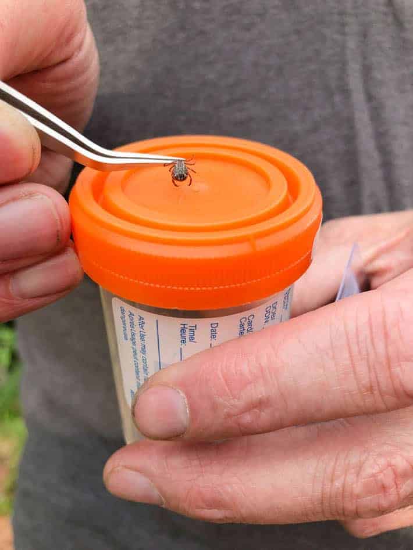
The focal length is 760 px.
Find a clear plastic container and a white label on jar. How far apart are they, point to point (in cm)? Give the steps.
Clear plastic container: pixel (193, 250), depth: about 18.0 cm
White label on jar: pixel (181, 335), depth: about 19.7 cm
Gap in the image plane: about 2.2 cm
Depth gap = 19.7 - 18.0 = 1.7 cm
Straight-line distance = sqrt(gap in the image plane^2 + depth gap^2) = sqrt(2.2^2 + 1.7^2) = 2.8 cm
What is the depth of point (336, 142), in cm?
26.3
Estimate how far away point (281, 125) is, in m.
0.261
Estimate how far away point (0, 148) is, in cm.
17.8
